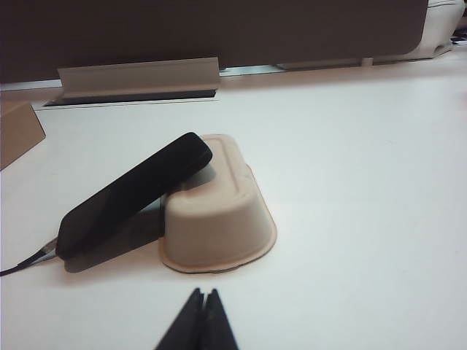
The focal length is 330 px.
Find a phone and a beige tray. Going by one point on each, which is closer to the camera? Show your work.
Phone: at (135, 193), depth ≈ 30.9 cm
Beige tray: at (219, 218), depth ≈ 27.9 cm
Depths: 27.9 < 30.9
Closer: beige tray
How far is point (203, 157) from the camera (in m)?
0.31
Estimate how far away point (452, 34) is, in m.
0.75
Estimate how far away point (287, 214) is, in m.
0.34
